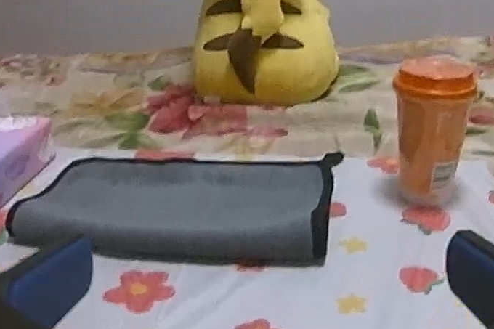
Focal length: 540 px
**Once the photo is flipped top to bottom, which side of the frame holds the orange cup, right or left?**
right

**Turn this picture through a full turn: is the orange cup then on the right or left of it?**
right

